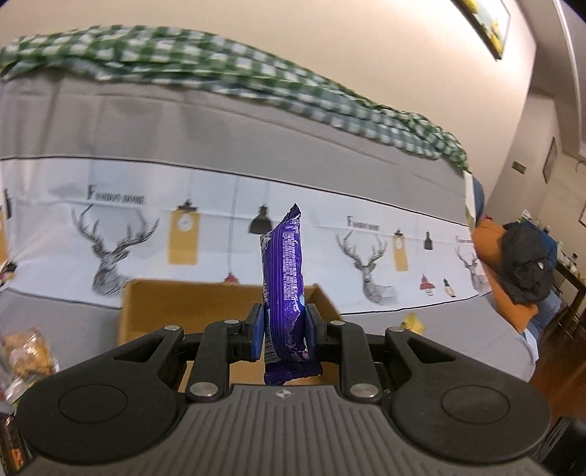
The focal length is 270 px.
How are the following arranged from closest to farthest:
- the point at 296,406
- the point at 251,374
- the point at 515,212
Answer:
the point at 296,406, the point at 251,374, the point at 515,212

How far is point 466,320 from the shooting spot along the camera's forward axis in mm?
697

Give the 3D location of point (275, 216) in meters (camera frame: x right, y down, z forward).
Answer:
(-0.023, -0.064, 0.612)

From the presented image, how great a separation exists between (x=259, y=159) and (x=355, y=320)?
40.8 cm

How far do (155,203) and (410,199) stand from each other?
74.8 cm

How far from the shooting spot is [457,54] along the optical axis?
819 mm

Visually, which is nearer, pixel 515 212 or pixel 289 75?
pixel 289 75

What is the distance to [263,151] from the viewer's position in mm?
567

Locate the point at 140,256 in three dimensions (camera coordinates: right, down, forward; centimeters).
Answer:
(-28.8, 2.3, 48.6)

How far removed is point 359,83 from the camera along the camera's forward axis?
2.454 ft

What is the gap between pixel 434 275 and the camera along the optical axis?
0.83 metres

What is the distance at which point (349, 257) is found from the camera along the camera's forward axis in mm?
691

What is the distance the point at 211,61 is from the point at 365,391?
1.947ft

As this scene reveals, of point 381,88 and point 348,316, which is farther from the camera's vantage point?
point 381,88

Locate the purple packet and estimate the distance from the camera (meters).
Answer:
[283,278], 0.154 meters

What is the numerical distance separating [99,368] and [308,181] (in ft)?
2.02

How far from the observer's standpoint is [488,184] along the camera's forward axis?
144.7 cm

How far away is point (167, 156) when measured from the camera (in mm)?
477
